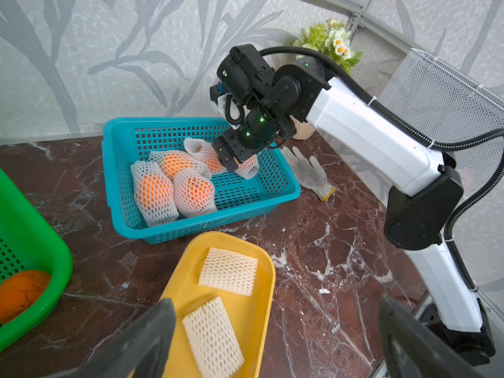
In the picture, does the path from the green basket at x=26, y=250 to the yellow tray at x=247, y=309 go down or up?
down
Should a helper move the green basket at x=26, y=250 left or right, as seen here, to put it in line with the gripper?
right
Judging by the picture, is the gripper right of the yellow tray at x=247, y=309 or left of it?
right
